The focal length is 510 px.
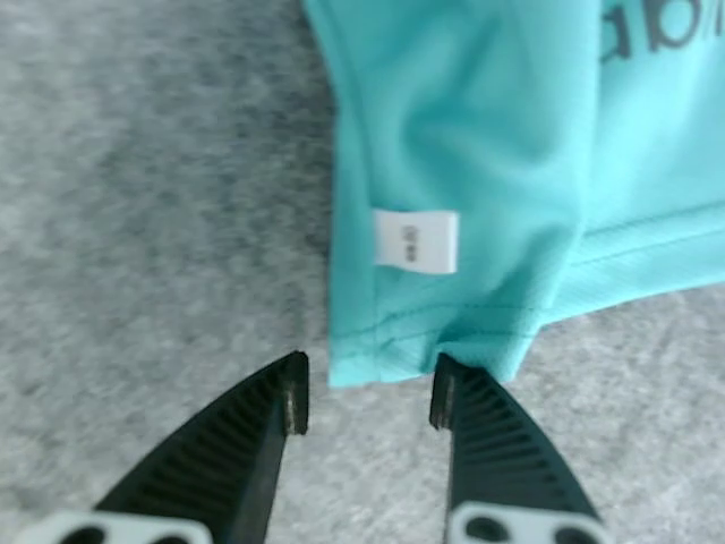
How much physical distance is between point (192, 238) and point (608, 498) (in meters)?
0.133

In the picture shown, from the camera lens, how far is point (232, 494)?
0.275 feet

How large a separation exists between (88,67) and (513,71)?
97 mm

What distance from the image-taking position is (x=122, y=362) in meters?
0.131

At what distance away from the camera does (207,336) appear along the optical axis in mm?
131

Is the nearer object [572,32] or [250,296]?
[572,32]

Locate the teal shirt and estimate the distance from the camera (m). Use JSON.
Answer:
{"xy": [475, 169], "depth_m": 0.117}

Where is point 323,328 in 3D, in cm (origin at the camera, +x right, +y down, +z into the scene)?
(-0.8, 1.6, 13.2)

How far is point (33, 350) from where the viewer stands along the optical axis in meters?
0.129

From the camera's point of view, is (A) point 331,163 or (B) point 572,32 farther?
(A) point 331,163

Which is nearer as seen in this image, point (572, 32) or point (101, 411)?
point (572, 32)

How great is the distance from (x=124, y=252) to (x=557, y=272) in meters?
0.103

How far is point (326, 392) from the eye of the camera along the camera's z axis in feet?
0.442

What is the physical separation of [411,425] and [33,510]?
0.338 ft

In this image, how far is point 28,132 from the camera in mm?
122

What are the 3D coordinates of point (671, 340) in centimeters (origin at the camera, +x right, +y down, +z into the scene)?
(8.4, 2.0, 13.7)

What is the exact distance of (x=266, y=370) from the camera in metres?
0.115

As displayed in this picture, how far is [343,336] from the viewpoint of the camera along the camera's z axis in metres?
0.131
